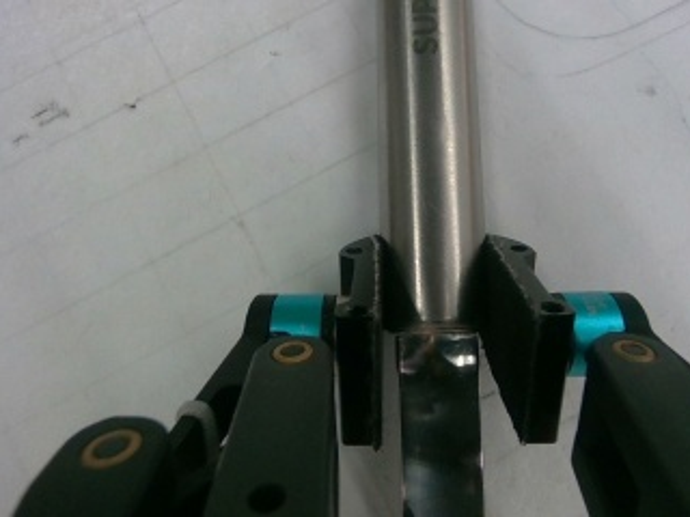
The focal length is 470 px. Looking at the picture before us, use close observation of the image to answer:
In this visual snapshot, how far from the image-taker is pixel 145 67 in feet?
0.403

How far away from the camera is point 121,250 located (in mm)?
118

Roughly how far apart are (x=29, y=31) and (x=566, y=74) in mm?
137

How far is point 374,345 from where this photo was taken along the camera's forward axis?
0.227 ft

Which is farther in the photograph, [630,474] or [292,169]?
[292,169]

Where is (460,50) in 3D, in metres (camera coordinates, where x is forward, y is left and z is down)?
(0.089, -0.022, -0.040)

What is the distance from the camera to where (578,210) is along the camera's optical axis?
106 millimetres

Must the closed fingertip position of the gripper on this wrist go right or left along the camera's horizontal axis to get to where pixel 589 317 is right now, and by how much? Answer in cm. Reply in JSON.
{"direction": "right", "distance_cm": 1.9}

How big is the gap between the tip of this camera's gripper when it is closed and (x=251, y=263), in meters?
0.041

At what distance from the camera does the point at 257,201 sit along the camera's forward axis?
11.6 cm

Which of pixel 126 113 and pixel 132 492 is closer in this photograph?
pixel 132 492

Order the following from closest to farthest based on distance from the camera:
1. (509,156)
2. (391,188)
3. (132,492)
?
(132,492)
(391,188)
(509,156)

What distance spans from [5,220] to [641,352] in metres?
0.141

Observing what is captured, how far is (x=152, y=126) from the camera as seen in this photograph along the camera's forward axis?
0.396 ft

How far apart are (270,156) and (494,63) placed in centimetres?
6.0

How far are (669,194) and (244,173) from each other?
102 millimetres

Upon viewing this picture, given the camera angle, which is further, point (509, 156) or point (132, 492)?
point (509, 156)

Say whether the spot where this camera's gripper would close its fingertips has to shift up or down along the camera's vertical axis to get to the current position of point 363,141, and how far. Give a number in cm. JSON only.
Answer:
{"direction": "up", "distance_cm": 3.5}

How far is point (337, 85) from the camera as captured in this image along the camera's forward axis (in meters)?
0.116

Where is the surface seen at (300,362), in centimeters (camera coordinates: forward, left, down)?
(6.3, 0.6, 1.4)

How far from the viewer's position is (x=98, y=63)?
12.4cm

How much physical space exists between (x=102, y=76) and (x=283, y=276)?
7.0cm

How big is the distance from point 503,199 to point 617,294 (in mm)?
43

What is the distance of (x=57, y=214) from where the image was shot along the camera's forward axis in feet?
0.398

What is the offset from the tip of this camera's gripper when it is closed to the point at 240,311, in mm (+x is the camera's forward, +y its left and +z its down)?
(2, 43, 6)

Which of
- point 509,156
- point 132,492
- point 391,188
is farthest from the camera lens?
point 509,156

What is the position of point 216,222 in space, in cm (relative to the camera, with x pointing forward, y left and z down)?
(11.6, 3.1, -0.9)
